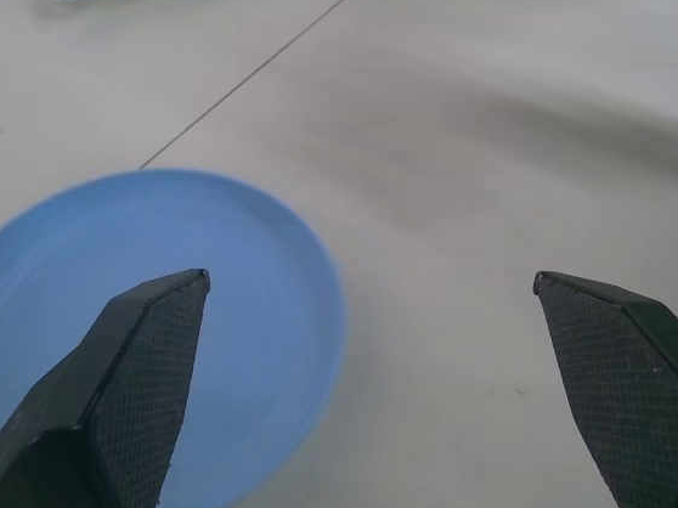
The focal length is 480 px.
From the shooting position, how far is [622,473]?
0.07m

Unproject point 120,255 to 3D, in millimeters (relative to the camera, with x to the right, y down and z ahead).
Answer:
(-121, 1, 264)

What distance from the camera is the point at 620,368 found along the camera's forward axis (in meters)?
0.08

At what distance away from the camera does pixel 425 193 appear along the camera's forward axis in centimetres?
32.1

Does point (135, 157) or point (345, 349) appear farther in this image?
point (135, 157)

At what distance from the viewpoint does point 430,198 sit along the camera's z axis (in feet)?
1.04

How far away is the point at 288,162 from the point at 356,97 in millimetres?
93

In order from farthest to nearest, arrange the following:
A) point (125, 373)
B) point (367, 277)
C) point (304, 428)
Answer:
point (367, 277), point (304, 428), point (125, 373)

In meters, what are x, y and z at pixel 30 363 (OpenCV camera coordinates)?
(-0.147, 0.053, 0.225)

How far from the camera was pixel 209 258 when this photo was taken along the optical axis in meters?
0.27

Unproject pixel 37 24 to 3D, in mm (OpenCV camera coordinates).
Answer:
(-259, -197, 402)

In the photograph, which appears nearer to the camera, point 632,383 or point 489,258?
point 632,383

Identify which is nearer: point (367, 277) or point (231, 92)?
point (367, 277)

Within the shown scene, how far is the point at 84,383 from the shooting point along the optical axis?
6.1 centimetres

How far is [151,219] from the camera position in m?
0.28

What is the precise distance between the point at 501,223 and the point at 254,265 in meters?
0.16

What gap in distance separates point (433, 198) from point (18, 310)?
0.807 ft

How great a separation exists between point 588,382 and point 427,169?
0.863 ft

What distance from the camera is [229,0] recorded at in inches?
18.04

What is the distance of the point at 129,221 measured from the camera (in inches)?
10.74

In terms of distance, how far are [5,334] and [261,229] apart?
0.450ft

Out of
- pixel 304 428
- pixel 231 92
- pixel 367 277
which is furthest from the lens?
pixel 231 92

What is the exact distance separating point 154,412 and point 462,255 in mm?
242
